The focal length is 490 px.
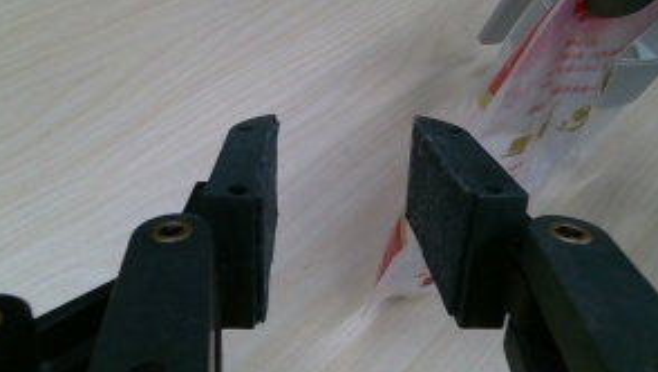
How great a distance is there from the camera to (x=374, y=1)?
1.361 feet

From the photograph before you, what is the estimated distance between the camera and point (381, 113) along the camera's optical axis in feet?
1.135

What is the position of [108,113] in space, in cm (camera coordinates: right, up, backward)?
(-14.1, 4.6, -30.3)

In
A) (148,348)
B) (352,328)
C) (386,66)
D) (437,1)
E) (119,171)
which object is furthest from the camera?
(437,1)

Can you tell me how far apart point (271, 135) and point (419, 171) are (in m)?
0.034

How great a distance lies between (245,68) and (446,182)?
0.921 feet

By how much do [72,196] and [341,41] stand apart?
0.224 meters

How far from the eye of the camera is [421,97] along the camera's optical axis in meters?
0.362

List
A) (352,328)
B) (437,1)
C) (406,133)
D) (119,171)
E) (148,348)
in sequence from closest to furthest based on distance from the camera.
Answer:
(148,348)
(352,328)
(119,171)
(406,133)
(437,1)

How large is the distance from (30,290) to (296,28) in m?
0.257

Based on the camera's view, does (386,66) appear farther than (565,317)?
Yes

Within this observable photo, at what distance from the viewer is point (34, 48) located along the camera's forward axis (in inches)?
12.58

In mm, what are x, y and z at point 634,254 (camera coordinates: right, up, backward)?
(196, -43, -319)

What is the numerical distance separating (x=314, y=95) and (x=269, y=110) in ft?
0.118

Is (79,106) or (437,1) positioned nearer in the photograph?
(79,106)

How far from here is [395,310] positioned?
0.884 feet

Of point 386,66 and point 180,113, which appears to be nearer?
point 180,113

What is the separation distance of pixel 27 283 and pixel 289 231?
0.449 ft

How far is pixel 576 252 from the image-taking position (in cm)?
7.2

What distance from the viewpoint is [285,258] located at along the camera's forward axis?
273 mm

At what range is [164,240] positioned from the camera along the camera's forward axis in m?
0.073

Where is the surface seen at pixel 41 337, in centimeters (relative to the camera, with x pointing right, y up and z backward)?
(-3.9, -2.0, -6.5)

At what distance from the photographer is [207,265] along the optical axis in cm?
6.8
